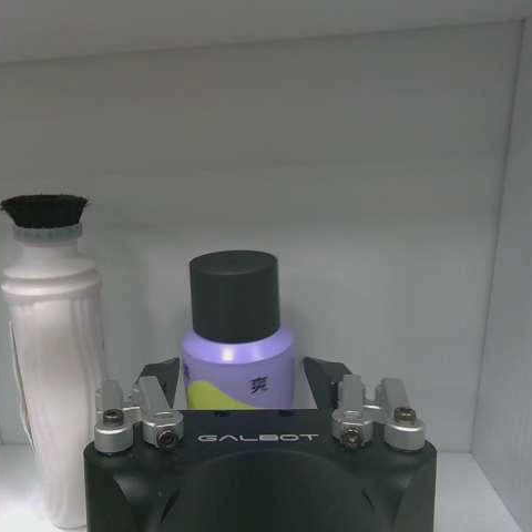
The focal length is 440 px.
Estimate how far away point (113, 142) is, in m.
0.22
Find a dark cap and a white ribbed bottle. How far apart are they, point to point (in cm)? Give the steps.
Dark cap: at (238, 331), depth ≈ 16.7 cm
White ribbed bottle: at (53, 366), depth ≈ 18.2 cm
Difference in the image plane ≈ 7.9 cm
Depth difference = 18.2 − 16.7 = 1.5 cm
Straight-line distance = √(difference in the image plane² + depth difference²) = √(7.9² + 1.5²) = 8.0 cm
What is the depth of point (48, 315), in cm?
17.5
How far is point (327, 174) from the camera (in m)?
0.21
